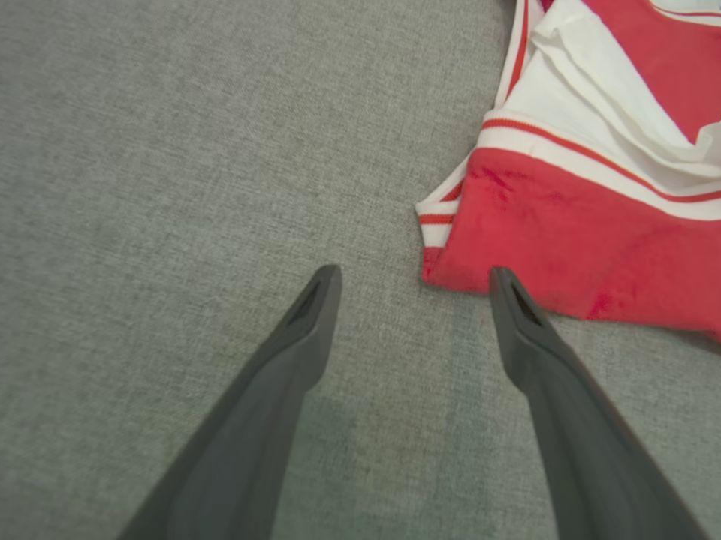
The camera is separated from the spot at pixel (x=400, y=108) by 6 in.
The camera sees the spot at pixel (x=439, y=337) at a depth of 5 in.
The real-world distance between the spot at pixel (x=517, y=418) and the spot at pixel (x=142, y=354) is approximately 5 in.
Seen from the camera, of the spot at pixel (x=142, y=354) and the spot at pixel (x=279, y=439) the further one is the spot at pixel (x=142, y=354).
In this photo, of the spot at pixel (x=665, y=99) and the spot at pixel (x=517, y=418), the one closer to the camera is the spot at pixel (x=517, y=418).
